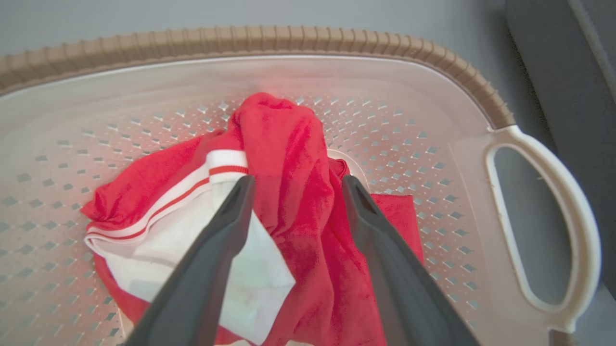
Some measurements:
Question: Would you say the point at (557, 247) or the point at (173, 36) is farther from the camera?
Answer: the point at (557, 247)

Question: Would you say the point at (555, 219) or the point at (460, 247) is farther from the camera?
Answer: the point at (555, 219)

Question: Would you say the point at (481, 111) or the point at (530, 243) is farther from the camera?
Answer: the point at (530, 243)

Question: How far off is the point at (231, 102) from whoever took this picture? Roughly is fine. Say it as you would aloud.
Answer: fourteen centimetres

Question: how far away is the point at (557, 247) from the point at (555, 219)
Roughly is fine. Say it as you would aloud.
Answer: four centimetres

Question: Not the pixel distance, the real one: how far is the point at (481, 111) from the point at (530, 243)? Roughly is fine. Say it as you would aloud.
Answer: thirty-two centimetres

